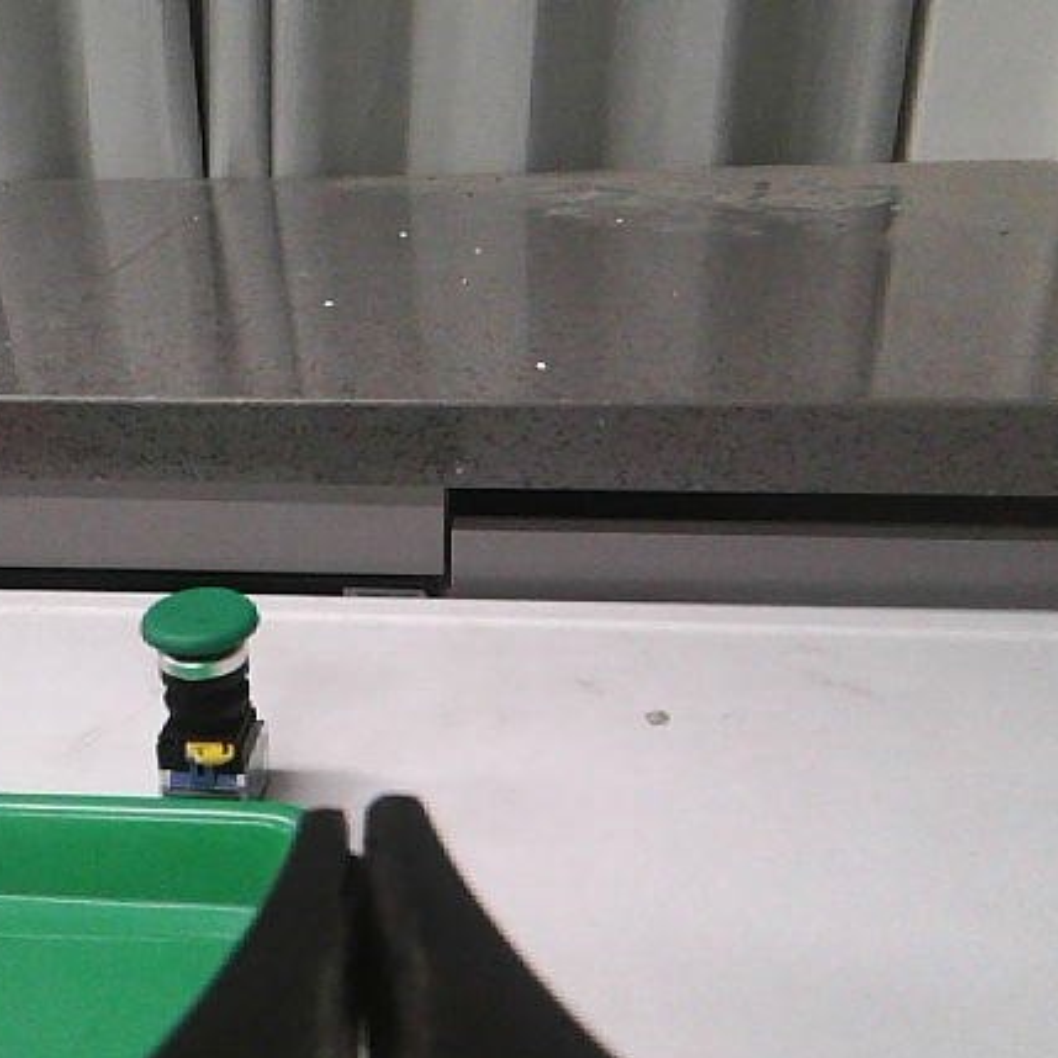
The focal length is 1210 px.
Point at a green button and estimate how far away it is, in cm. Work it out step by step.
Location: (200, 622)
Edge pixels: (144, 622), (257, 622)
Size in the image = 257 − 144 = 113 px
Actual size ≈ 3.6 cm
Depth = focal length × actual size / size in the image = 1210 × 3.6 / 113 = 38.5 cm
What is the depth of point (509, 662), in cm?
50.5
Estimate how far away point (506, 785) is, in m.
0.432
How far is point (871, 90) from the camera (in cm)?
103.8
